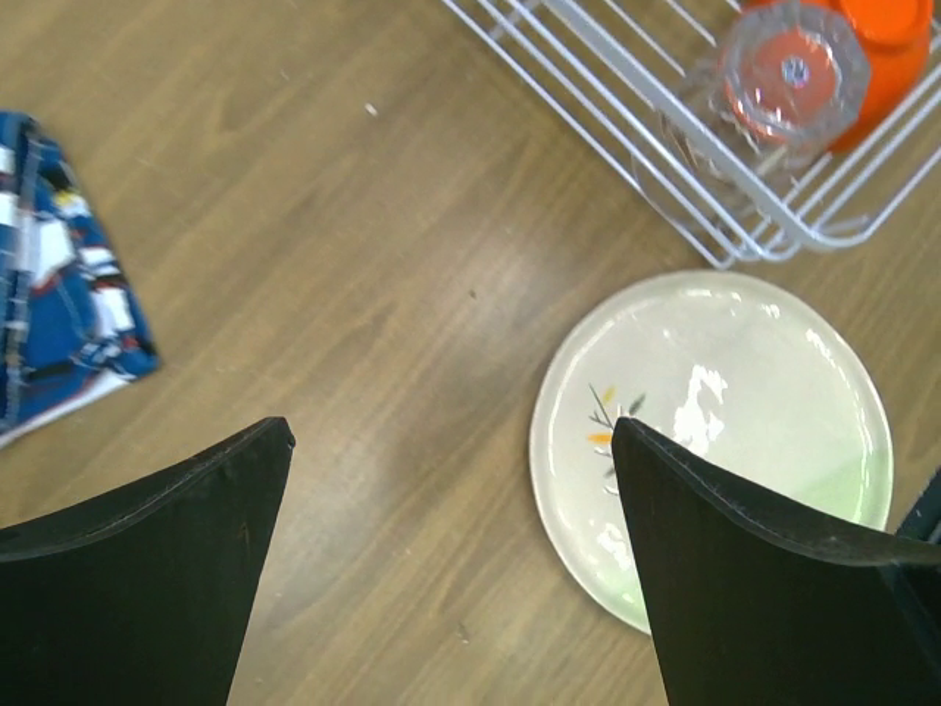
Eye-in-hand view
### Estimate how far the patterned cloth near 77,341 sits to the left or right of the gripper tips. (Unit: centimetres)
21.3 to the left

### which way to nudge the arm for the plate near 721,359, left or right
right

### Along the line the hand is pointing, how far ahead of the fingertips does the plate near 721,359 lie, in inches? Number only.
5.1

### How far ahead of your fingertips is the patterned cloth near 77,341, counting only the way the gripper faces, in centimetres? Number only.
12.9

